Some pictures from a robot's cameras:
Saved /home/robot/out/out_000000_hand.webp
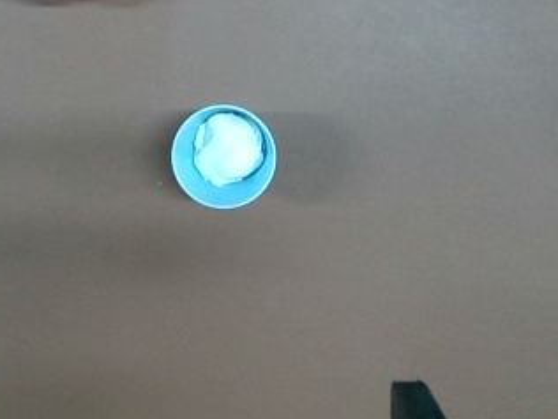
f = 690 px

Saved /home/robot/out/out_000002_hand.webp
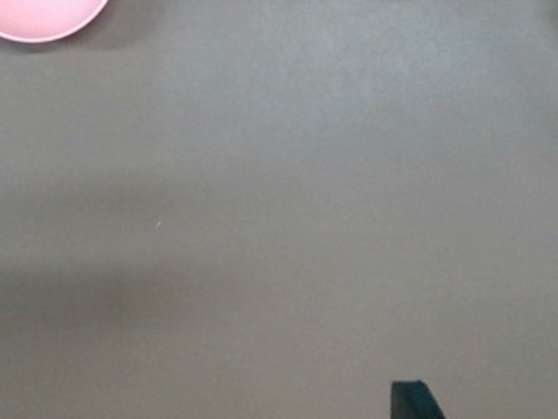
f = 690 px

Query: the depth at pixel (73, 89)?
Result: 55.0 cm
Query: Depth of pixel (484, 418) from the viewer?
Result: 61.7 cm
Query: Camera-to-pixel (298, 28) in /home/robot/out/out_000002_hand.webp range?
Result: 55.3 cm
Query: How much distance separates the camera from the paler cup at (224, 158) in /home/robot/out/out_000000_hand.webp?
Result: 56.0 cm
